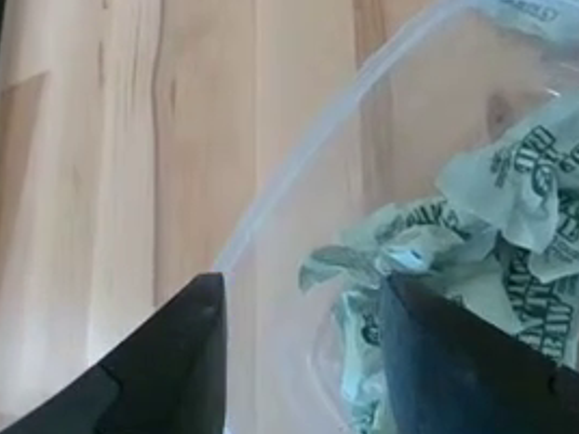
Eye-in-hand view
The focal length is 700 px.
Q: I need to know: is the spot at [37, 398] over 20 centimetres from the camera? (yes/no)
A: yes
Q: Work out how far the spot at [307, 115] is from the camera's viewpoint. Give it in centimetres.
A: approximately 25.5 centimetres
Q: Which is the closer of the two, the spot at [322, 417] or the spot at [154, 1]?
A: the spot at [322, 417]
Q: Does the spot at [24, 344] sit beyond the 50 centimetres mark from the camera? (yes/no)
A: no
Q: Range to the spot at [357, 260], in centimetres?
A: approximately 19.5 centimetres
Q: What depth would a depth sensor at the camera report for the spot at [370, 52], in centimetres?
A: approximately 24.6 centimetres
Q: Distance from the spot at [24, 344] to the spot at [307, 115], in centimetres?
A: approximately 17.1 centimetres
